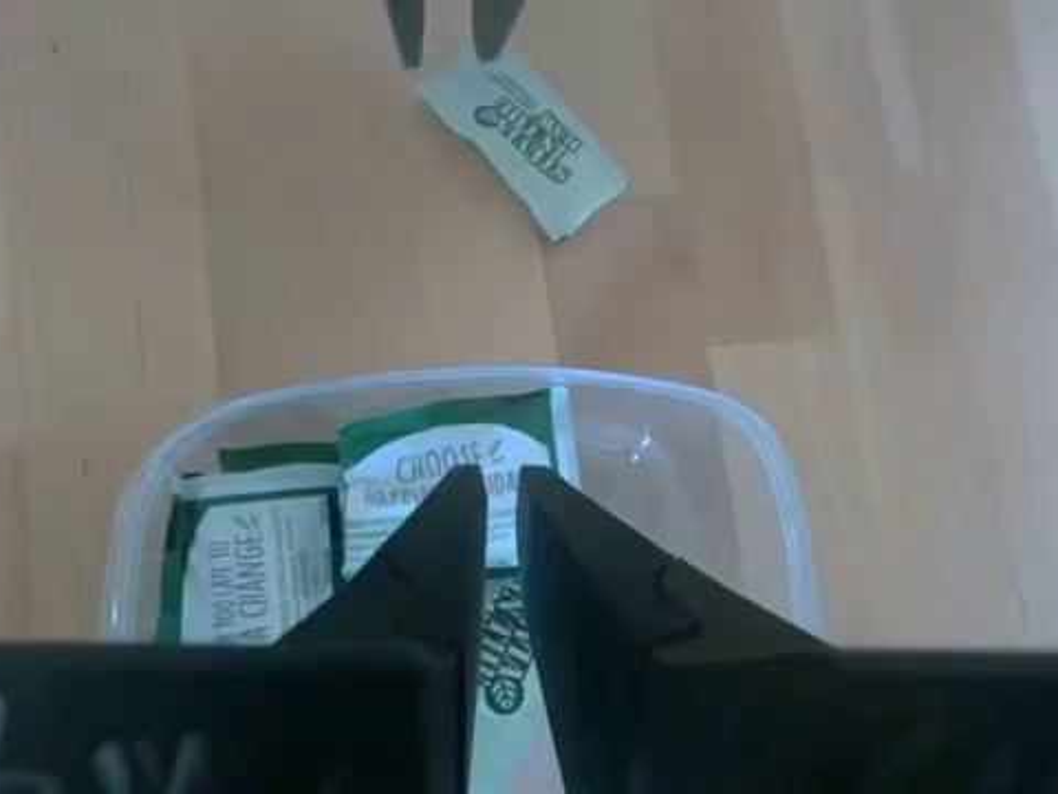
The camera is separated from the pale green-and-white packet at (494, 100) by 0.21 m.
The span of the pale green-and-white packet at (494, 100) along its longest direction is 0.06 m.
